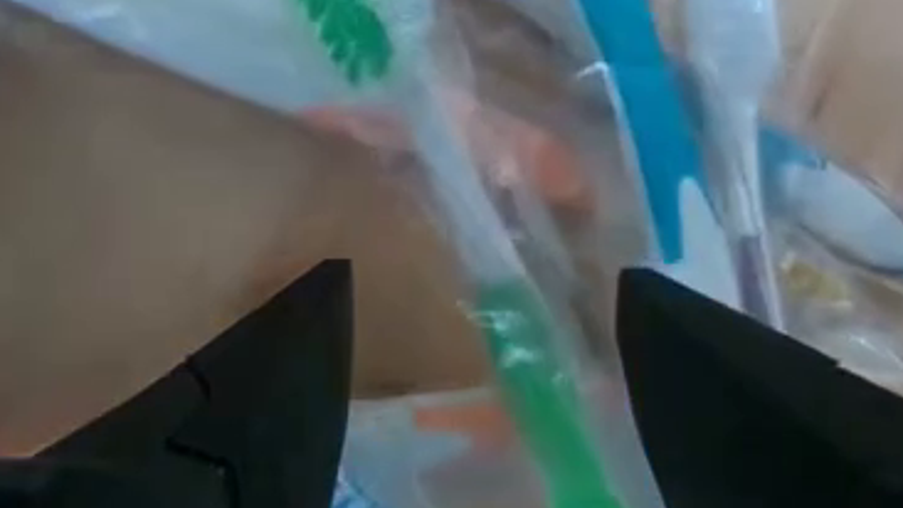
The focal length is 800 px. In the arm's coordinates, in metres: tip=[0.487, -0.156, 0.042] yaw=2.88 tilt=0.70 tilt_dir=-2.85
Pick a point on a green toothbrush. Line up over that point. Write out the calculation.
Green toothbrush: pixel (403, 23)
Spot straight below the gripper: (488, 297)
Gap right in the image ≈ -0.024 m
Gap up in the image ≈ 0.033 m
Image right, in the arm's axes = (cos(yaw), sin(yaw)) = (cos(2.88), sin(2.88)) = (-0.966, 0.259)
Image up, in the arm's axes = (-sin(yaw), cos(yaw)) = (-0.259, -0.966)
Move = gap right · image right + gap up · image up = -0.024 · (-0.966, 0.259) + 0.033 · (-0.259, -0.966) = (0.015, -0.038) m
Goal = tip + move = (0.487, -0.156) + (0.015, -0.038) = (0.502, -0.194) m
Length of the move = √(0.015² + (-0.038)²) = 0.041 m
Lined up before the move (within 0.02 m)? 0.041 ≥ 0.02, so no
